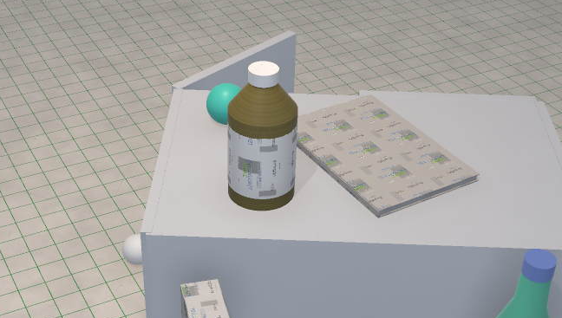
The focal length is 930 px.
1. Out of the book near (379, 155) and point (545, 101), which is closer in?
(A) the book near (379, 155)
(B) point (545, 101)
(A) the book near (379, 155)
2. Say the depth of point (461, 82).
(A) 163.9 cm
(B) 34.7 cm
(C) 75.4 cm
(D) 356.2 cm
(A) 163.9 cm
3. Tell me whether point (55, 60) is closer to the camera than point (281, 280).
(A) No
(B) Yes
(A) No
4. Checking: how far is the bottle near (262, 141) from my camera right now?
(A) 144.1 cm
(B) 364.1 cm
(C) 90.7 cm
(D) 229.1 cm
(C) 90.7 cm
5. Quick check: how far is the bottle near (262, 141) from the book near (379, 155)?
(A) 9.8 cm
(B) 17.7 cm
(B) 17.7 cm
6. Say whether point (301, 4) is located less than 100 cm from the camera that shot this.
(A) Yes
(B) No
(B) No
